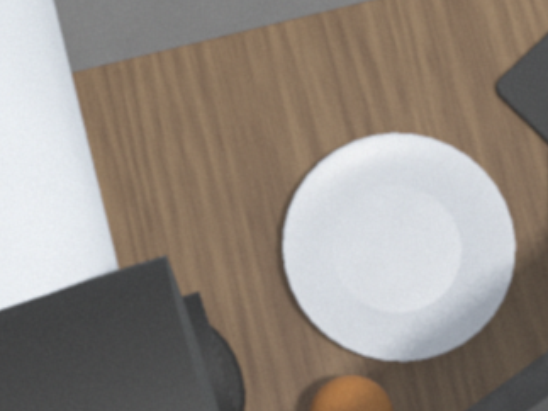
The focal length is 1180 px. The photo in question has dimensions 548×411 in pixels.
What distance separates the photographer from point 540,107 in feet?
3.112

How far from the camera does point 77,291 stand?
0.296 meters

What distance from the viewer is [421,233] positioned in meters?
0.930

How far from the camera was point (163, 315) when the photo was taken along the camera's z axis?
27.8 cm

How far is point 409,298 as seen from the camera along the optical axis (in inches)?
36.19

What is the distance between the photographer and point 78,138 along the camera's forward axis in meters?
0.365

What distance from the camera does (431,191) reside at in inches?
36.86
